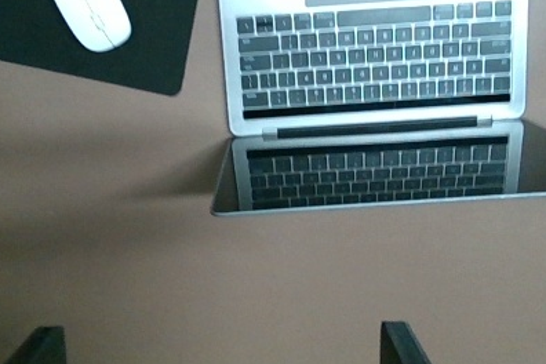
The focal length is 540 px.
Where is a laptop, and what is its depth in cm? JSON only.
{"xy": [375, 24], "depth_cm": 52.6}
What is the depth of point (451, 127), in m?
0.547
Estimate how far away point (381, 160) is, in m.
0.456
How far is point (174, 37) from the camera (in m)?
0.537
